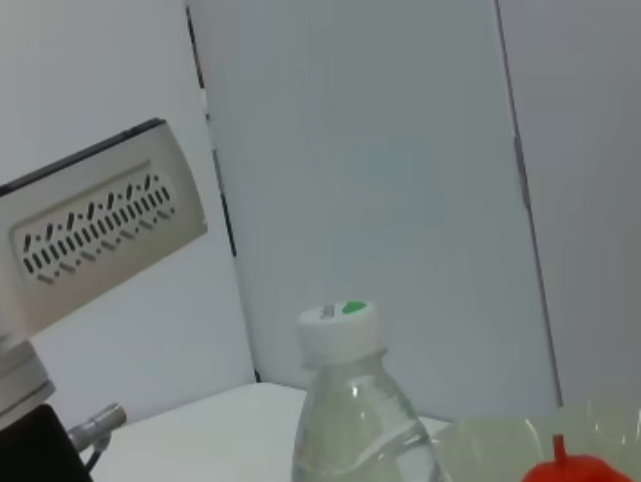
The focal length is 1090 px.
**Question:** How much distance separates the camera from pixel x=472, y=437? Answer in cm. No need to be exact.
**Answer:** 63 centimetres

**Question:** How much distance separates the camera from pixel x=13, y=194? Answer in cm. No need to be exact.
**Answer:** 36 centimetres

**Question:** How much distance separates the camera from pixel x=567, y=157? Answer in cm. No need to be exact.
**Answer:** 66 centimetres

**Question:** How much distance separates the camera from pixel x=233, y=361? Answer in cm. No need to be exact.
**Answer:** 104 centimetres

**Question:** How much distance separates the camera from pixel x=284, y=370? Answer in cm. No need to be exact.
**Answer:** 101 centimetres

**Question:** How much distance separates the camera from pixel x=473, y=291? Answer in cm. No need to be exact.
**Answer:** 77 centimetres

